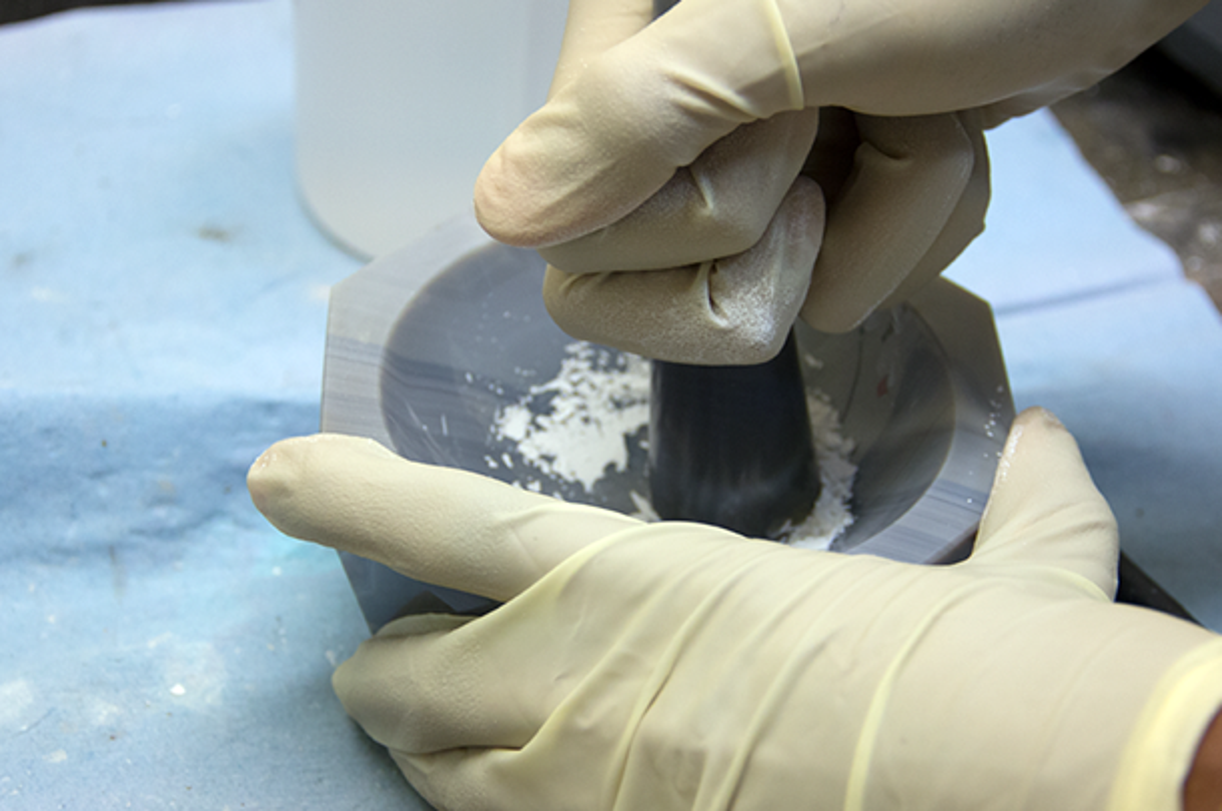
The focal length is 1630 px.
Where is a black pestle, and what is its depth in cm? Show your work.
Position in the image: (732, 445)
Endpoints: (688, 365), (778, 535)
Apparent size = √((778 − 688)² + (535 − 365)²) = 192 px
True size ≈ 3.5 cm
Distance = focal length × true size ÷ apparent size = 1630 × 3.5 ÷ 192 = 29.7 cm
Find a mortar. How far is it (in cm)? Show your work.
Position in the image: (503, 343)
Endpoints: (329, 367), (1002, 433)
Apparent size = √((1002 − 329)² + (433 − 367)²) = 676 px
True size ≈ 12.5 cm
Distance = focal length × true size ÷ apparent size = 1630 × 12.5 ÷ 676 = 30.1 cm
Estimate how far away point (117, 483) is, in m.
0.338
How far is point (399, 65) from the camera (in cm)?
36.9
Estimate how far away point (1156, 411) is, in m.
0.377
